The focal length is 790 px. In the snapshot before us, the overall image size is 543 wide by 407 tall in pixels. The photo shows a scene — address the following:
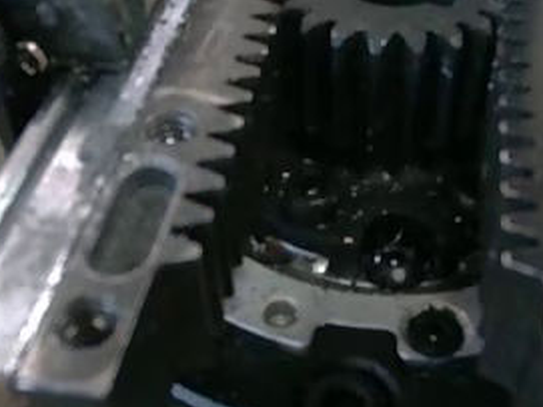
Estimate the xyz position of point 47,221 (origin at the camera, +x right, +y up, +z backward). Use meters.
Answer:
(-0.017, -0.001, -0.060)

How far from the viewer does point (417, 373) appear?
0.06 metres

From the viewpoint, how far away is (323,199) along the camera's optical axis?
72 millimetres

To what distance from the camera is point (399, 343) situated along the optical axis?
0.06m

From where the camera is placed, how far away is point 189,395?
6.2 cm

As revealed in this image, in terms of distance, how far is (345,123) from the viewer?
7.3 cm

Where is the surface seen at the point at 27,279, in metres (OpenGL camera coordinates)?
(-0.018, -0.006, -0.059)

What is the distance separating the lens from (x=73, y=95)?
2.42 inches

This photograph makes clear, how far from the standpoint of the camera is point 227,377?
2.39 inches

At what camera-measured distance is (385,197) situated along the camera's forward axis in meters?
0.07

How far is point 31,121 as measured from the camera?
0.202 ft

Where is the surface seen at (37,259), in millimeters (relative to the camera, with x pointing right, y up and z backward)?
(-17, -4, -59)
